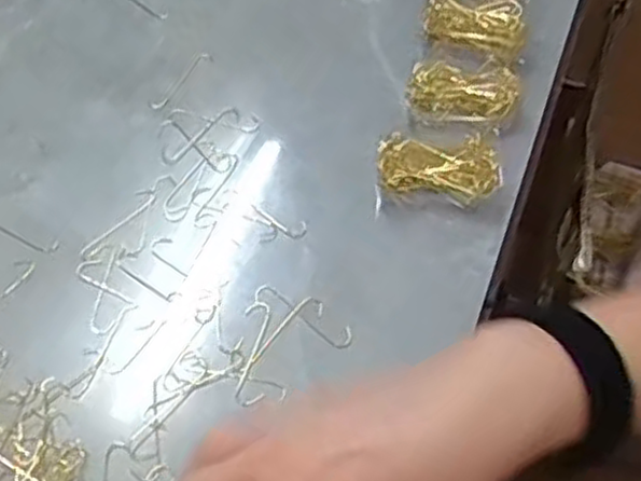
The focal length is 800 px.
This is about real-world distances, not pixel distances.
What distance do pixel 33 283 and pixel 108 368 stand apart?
0.264 ft

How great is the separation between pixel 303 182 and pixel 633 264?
0.45 metres

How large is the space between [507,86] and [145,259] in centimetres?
26.5

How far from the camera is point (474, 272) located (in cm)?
47.2

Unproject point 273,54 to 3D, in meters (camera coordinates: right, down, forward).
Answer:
(-0.036, -0.140, 0.614)

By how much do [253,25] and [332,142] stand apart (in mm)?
154

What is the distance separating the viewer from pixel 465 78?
1.833ft

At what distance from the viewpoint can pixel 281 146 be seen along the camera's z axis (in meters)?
0.54

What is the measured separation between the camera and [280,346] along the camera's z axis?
0.45m

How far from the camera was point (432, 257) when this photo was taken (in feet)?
1.58

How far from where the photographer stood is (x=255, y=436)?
31.3 centimetres

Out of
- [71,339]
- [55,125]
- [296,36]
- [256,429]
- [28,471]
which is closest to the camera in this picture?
[256,429]

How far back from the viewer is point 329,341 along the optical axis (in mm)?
449

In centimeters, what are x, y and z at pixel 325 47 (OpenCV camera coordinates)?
(0.4, -14.4, 61.2)

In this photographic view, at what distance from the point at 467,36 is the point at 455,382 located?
362 millimetres

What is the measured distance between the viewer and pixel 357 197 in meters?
0.51

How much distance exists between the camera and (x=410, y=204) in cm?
49.9

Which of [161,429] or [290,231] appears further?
[290,231]

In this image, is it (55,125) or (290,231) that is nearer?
(290,231)

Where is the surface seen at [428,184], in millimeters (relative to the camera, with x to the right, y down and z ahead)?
(67, -34, 502)

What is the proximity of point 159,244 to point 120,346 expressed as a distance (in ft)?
0.24

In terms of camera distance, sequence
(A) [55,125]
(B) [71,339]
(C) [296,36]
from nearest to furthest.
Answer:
(B) [71,339] → (A) [55,125] → (C) [296,36]

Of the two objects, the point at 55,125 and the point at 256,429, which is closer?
the point at 256,429
